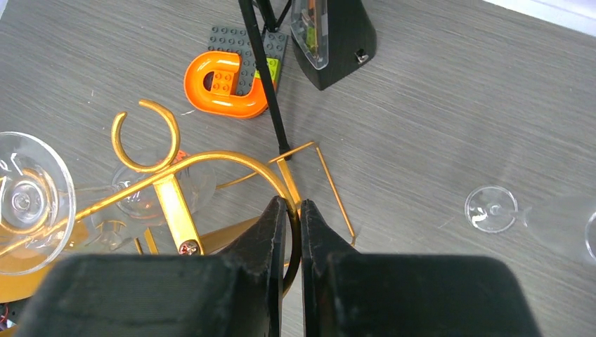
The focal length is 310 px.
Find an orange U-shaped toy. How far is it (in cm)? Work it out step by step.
Position in the image: (216, 101)
Edge pixels: (223, 114), (230, 53)
Apparent size = sqrt((230 - 223)^2 + (114 - 53)^2) = 61 px
Physical size: about 9.6 cm
Distance = focal length * physical size / apparent size = 310 * 9.6 / 61 = 48.8 cm
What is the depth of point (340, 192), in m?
0.46
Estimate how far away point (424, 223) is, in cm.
44.0
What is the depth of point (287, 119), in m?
0.48
